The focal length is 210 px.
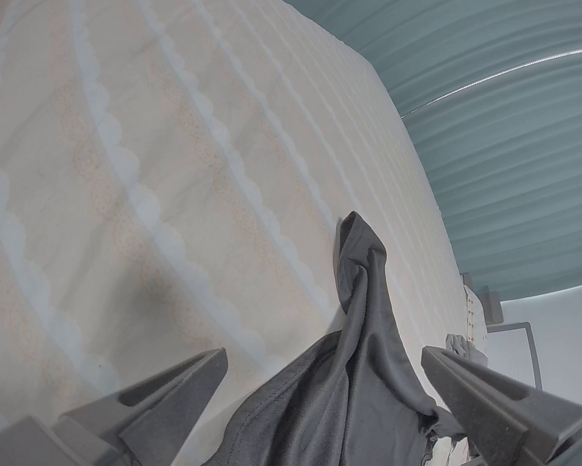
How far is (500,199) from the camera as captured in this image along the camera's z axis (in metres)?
1.00

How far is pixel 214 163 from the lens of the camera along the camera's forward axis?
156mm

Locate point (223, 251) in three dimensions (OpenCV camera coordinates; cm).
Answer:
(-4.7, 1.2, 14.4)

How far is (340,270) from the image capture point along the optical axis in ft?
0.70

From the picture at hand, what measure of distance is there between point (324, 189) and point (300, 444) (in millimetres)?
247

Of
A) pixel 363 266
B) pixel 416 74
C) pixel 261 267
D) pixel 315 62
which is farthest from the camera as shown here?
pixel 416 74

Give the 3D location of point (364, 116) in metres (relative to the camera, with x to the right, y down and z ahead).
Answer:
(0.167, -0.282, 0.453)

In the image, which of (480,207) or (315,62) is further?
(480,207)

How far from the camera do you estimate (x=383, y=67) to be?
1.12 m

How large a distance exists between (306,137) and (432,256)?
0.56m

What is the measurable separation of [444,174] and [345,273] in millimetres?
1448

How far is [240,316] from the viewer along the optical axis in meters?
0.14

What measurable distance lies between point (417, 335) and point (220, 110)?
18.00 inches

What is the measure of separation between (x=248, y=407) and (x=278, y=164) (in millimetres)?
199

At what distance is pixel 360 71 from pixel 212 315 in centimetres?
86.8

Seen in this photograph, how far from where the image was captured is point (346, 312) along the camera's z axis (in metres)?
0.21

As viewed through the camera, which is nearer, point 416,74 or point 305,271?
point 305,271

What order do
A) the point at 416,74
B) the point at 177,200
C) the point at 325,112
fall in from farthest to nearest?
the point at 416,74, the point at 325,112, the point at 177,200

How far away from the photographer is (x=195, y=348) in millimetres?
112

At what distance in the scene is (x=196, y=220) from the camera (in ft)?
0.45

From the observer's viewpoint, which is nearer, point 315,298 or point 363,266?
point 315,298

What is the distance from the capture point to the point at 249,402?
0.377 feet

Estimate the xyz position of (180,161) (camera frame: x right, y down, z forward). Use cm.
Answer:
(-7.7, -5.0, 13.8)
